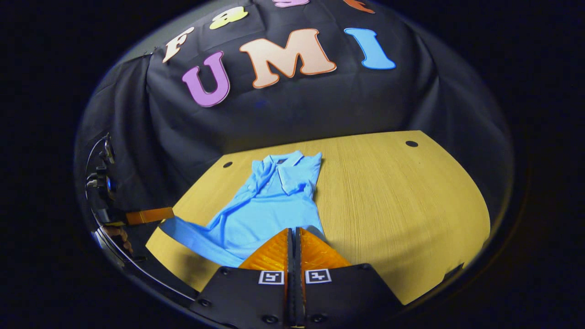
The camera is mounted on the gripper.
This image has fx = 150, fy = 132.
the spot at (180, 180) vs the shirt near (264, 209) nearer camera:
shirt near (264, 209)
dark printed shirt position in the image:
Not in this picture
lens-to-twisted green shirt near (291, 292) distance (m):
Not in this picture
